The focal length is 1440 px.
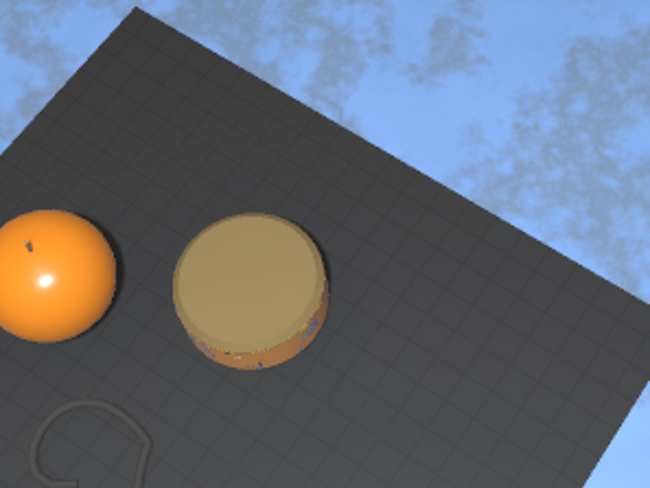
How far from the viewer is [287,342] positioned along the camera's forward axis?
803mm

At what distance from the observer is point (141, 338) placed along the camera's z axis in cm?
84.3

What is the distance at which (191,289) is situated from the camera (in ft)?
2.671

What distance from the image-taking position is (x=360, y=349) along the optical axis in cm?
82.7
